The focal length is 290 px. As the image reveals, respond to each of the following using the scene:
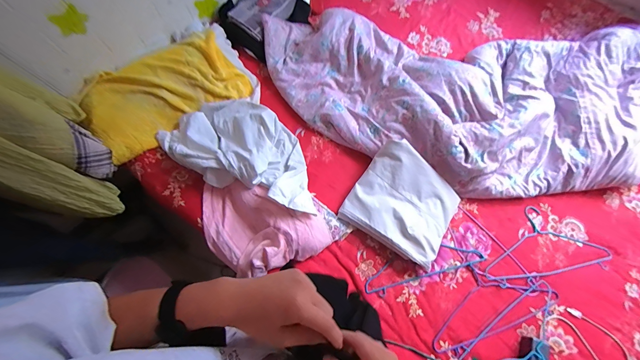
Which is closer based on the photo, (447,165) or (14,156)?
(14,156)

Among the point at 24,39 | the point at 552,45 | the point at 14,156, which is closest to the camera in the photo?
the point at 14,156

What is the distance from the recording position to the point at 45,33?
2.661 ft

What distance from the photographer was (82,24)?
0.82 meters

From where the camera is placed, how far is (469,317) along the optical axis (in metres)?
0.86

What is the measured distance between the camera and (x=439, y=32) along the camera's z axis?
1225mm

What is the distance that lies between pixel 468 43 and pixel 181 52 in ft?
3.67

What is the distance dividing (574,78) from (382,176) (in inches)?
31.46

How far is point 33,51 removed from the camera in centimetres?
84.4

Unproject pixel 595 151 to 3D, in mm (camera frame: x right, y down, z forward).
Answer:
(903, -94, 940)

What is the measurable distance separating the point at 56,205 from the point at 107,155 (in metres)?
0.17

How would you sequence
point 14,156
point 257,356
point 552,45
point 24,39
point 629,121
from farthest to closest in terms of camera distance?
point 552,45 → point 629,121 → point 24,39 → point 14,156 → point 257,356

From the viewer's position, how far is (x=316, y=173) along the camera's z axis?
3.269 feet

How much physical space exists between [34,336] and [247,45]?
1118mm

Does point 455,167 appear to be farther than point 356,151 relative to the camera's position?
No

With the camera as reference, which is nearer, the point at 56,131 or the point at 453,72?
the point at 56,131

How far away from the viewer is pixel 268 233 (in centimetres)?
84.6

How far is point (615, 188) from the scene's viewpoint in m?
0.99

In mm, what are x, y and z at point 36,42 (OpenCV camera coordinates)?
(-818, -395, 827)

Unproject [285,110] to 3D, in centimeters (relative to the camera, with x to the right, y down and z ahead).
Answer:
(-12.7, -25.5, 105.3)

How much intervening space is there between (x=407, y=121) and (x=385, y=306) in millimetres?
591

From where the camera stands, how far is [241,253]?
33.30 inches

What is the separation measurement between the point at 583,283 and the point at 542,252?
141 millimetres
